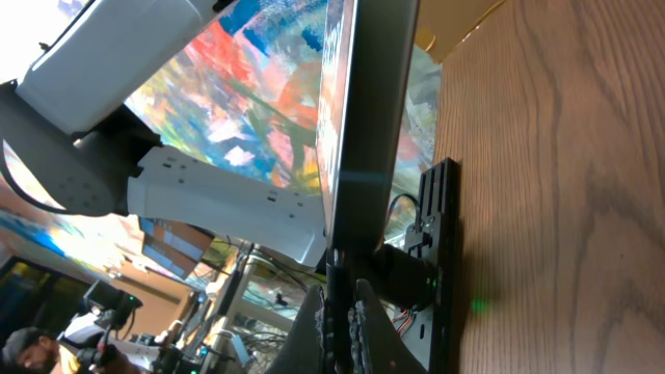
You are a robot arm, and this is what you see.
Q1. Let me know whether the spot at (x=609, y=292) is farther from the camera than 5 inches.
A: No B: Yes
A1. B: Yes

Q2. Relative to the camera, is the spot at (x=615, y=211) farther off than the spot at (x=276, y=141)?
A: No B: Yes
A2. A: No

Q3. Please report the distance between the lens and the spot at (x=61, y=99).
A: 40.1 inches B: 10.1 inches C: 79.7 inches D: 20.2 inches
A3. B: 10.1 inches

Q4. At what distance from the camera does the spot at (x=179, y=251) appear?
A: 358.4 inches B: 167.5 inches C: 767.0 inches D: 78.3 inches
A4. D: 78.3 inches

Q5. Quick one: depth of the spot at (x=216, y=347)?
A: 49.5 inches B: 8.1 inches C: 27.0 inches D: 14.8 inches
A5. A: 49.5 inches

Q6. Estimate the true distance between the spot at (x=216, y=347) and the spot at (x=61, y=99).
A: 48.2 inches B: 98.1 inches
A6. A: 48.2 inches

